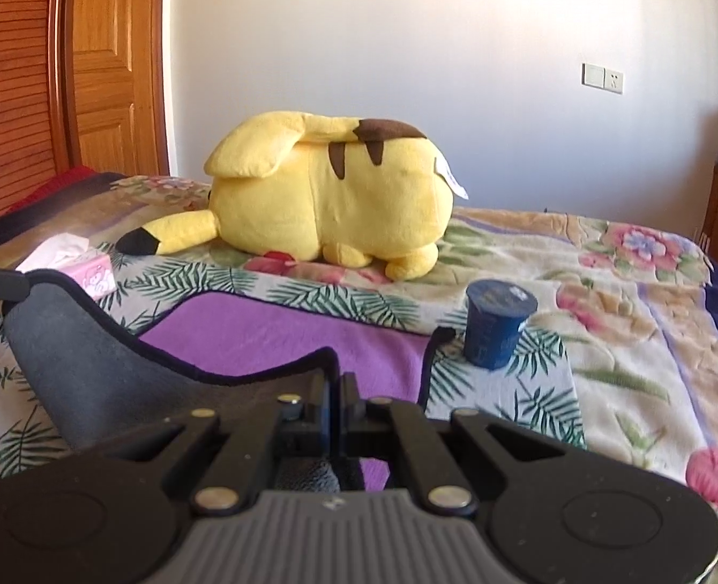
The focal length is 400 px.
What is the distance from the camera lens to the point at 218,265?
55.0 centimetres

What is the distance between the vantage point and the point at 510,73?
121.7cm

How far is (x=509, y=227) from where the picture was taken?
2.368 ft

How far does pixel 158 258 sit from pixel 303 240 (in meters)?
0.218

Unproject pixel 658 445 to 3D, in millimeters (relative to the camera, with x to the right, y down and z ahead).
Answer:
(289, 146, 278)

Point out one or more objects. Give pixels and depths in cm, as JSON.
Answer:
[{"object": "grey underside", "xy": [87, 366], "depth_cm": 18.0}, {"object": "bedspread", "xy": [628, 366], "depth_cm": 38.0}]

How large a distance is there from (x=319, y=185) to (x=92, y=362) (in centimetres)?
42.9

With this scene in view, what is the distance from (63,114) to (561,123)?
1581 millimetres

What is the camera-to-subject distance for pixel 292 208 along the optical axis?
552 millimetres

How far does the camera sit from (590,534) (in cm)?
4.3

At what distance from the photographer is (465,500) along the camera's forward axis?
0.180ft

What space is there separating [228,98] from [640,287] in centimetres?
170.9

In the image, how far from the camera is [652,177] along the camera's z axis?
3.901 ft

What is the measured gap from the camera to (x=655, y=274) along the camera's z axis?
576mm

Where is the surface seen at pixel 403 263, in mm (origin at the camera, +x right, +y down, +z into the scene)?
(63, -41, 562)

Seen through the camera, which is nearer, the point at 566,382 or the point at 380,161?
the point at 566,382

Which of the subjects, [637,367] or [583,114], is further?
[583,114]

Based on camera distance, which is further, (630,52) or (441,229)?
(630,52)
